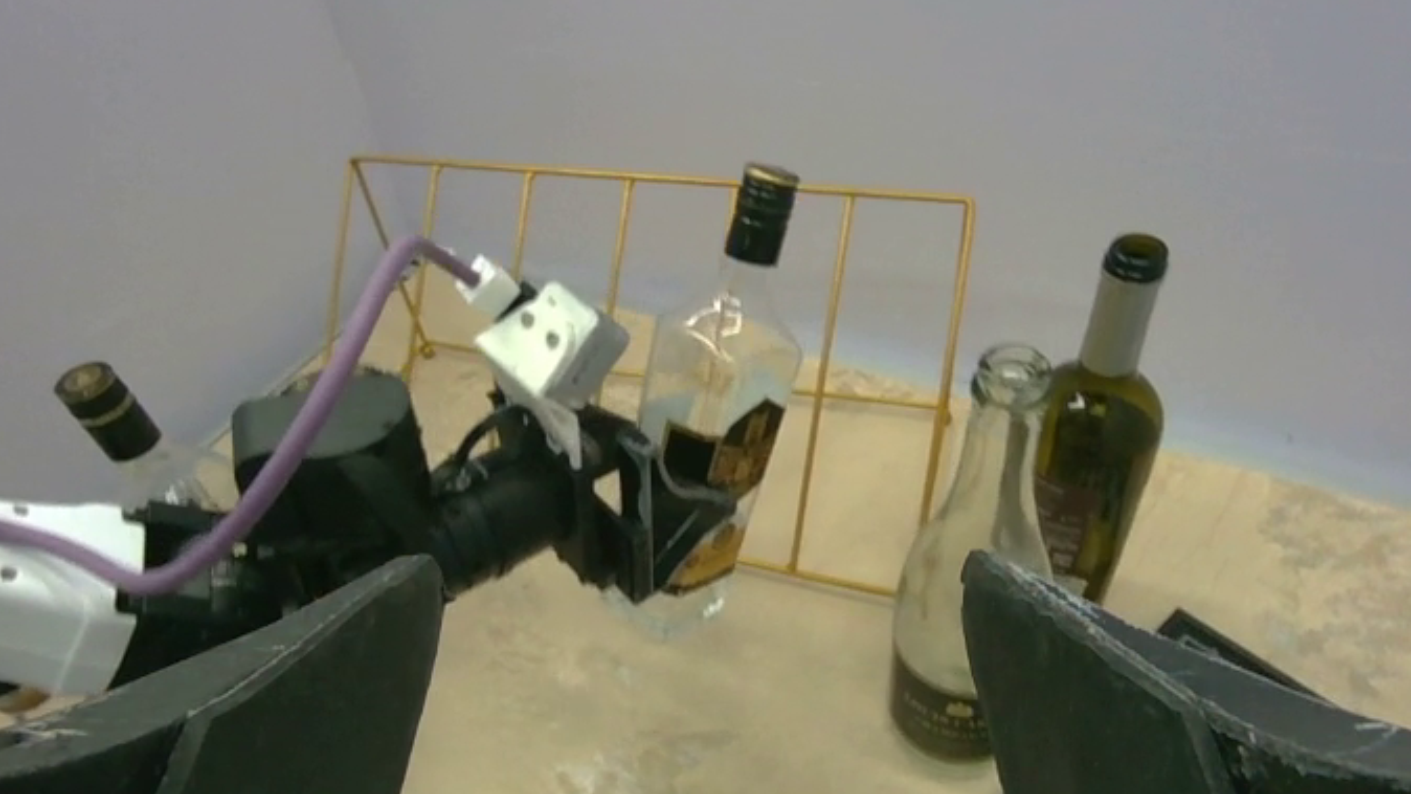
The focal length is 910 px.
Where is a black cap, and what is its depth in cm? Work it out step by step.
Position in the image: (91, 390)
Edges: (73, 368), (141, 453)
Span in the image = √((141 − 73)² + (453 − 368)²) = 109 px
Actual span ≈ 5.4 cm
Depth = focal length × actual span ÷ span in the image = 910 × 5.4 ÷ 109 = 45.1 cm
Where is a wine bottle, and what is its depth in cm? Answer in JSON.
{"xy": [984, 520], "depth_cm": 41.0}
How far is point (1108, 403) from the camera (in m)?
0.47
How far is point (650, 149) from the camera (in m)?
0.82
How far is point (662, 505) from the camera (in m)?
0.44
